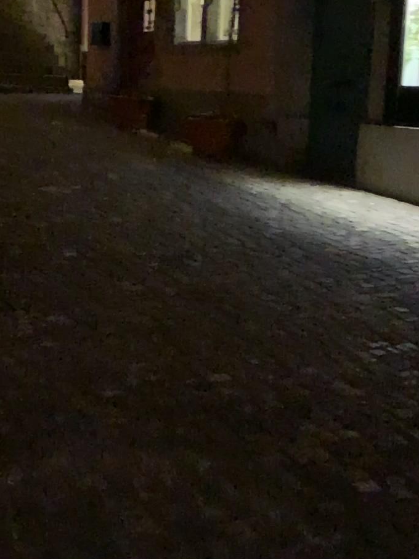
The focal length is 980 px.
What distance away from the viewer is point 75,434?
10.7 feet

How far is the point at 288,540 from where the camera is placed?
2669mm

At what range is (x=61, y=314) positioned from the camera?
14.6ft

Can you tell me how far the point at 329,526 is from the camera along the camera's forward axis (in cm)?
276

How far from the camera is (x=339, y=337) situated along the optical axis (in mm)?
4317

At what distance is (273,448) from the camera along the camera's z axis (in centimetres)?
322

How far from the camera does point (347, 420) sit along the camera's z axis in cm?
348

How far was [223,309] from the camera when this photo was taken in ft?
15.2
